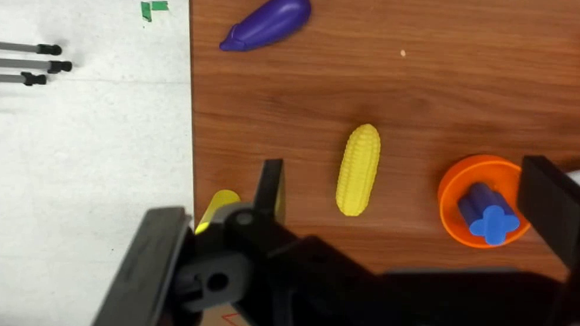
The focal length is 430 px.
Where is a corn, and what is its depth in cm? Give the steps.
Location: (358, 170)
Opposite edges: (349, 216), (367, 123)
Span in pixels = √((367 - 349)² + (216 - 123)²) = 95 px
Real span ≈ 8.9 cm
Depth = focal length × real span / span in pixels = 430 × 8.9 / 95 = 40.3 cm
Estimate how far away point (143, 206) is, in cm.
139.8
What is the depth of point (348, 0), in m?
0.379
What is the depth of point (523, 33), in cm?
37.7
